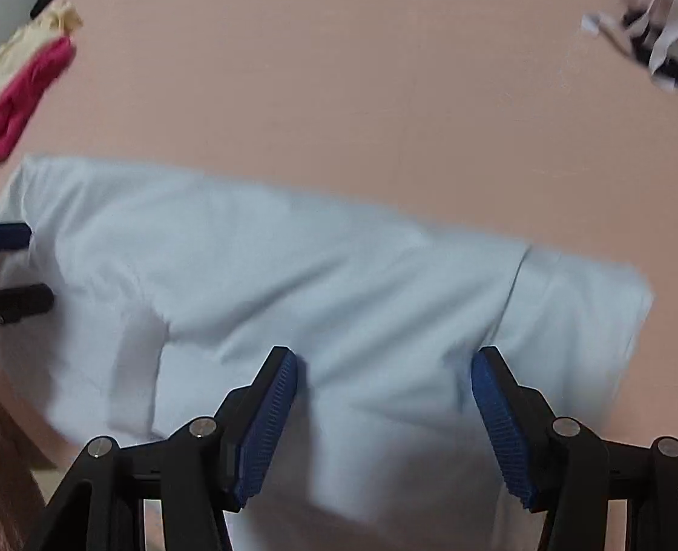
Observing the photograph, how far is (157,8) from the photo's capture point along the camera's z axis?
326 millimetres

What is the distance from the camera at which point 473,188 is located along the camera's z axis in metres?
0.170

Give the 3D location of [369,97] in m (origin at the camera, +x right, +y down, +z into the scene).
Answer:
(0.016, -0.105, 0.202)

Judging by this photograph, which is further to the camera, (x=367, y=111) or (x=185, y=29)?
(x=185, y=29)

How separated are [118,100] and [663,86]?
1.478 ft

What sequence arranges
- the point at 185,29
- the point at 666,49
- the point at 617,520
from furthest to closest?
1. the point at 185,29
2. the point at 666,49
3. the point at 617,520

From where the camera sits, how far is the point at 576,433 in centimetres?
6.7

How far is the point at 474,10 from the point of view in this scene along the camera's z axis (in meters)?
0.222

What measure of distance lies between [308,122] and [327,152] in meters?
0.028

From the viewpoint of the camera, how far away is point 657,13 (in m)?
0.142

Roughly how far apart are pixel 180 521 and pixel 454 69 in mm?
250

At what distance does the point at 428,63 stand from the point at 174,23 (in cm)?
28.0

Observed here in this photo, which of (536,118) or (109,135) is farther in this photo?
(109,135)

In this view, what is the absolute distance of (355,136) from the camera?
193mm

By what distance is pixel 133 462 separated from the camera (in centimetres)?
7.2

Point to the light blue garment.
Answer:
[298,284]

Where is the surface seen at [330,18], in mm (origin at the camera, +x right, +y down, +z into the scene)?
(-13, -200, 241)

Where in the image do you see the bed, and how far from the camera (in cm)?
(376, 66), 21.2 cm

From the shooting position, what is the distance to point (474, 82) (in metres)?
0.194
